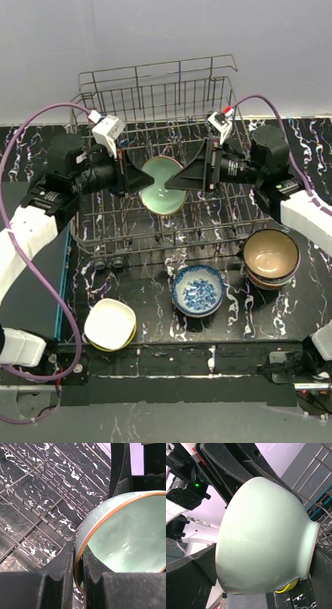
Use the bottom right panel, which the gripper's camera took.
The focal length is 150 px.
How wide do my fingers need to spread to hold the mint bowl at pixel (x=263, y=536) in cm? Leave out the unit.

7.1

